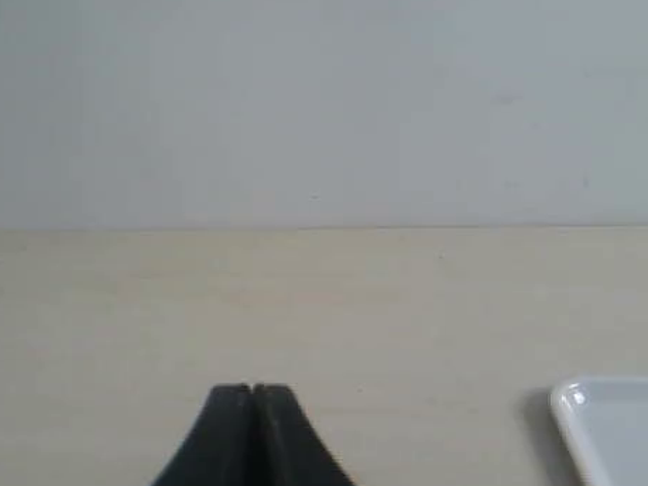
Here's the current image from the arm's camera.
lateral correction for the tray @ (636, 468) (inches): 8.5 to the right
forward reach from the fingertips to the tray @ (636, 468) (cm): 22.5
